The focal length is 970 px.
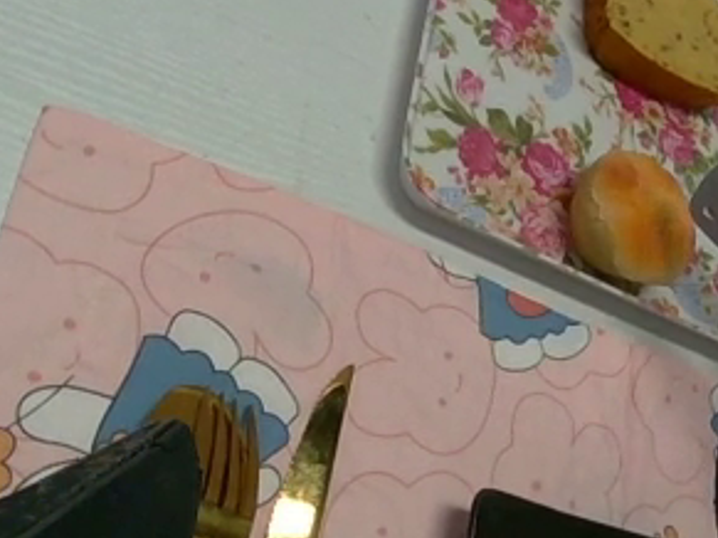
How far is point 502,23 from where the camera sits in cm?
48.8

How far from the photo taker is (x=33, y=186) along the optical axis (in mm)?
353

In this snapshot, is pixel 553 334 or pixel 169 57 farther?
pixel 553 334

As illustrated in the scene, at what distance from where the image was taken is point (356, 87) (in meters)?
0.435

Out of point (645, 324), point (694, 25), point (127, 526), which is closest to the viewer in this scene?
point (127, 526)

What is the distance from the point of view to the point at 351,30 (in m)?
0.444

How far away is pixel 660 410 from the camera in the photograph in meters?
0.457

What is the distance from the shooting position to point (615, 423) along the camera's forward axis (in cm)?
44.0

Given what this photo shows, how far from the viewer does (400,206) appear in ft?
1.393

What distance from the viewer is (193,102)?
1.294 ft

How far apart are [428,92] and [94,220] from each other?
167 millimetres

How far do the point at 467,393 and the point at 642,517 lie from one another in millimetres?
107

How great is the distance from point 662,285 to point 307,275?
17.4cm

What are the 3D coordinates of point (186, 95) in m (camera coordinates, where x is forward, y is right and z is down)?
(0.394, -0.066, -0.067)

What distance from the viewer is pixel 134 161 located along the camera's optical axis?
0.373m

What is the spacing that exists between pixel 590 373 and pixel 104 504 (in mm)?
356

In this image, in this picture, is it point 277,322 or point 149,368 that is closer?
point 149,368

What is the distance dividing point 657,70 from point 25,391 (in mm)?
350

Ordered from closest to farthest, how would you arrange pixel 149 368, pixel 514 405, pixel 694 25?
1. pixel 149 368
2. pixel 514 405
3. pixel 694 25

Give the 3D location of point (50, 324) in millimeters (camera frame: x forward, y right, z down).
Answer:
(339, -102, 19)

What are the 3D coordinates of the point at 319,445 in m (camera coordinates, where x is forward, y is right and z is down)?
(0.368, -0.014, 0.067)

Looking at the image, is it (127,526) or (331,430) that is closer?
(127,526)

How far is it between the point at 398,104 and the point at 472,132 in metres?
0.038
